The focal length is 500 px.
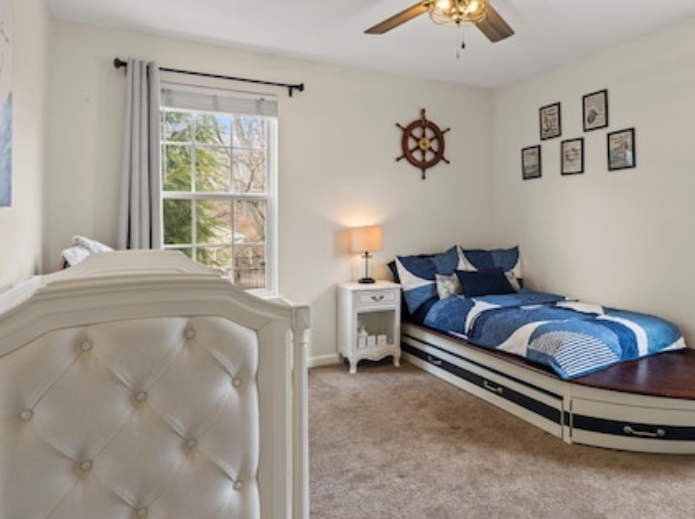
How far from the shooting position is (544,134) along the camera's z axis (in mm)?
4202

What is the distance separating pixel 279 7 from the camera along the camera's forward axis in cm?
309

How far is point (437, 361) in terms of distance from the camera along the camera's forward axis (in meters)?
3.82

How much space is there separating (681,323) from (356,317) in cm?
237

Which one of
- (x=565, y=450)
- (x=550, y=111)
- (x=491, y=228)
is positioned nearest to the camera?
(x=565, y=450)

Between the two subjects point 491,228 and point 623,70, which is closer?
point 623,70

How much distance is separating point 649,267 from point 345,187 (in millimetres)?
2477

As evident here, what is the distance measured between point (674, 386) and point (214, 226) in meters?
3.26

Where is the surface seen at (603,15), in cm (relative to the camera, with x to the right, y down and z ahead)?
(165, -157, 296)

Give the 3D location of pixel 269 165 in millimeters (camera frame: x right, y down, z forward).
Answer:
(-605, -761, 4105)

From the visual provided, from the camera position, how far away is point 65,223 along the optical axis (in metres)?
3.56

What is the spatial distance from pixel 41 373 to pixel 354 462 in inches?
68.7

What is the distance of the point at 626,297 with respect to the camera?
11.5ft

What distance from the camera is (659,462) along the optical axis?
228cm

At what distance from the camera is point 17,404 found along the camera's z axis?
1.07 m

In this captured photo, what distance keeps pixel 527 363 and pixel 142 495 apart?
2.25 m

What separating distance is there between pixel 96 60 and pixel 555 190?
3611mm

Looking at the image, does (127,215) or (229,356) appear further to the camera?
(127,215)

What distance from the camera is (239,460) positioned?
1.26 meters

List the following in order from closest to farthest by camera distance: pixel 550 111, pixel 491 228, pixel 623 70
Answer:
pixel 623 70, pixel 550 111, pixel 491 228

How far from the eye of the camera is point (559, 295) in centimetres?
404

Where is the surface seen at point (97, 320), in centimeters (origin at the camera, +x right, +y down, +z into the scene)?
(-51, 13, 113)

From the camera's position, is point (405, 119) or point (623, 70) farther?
point (405, 119)
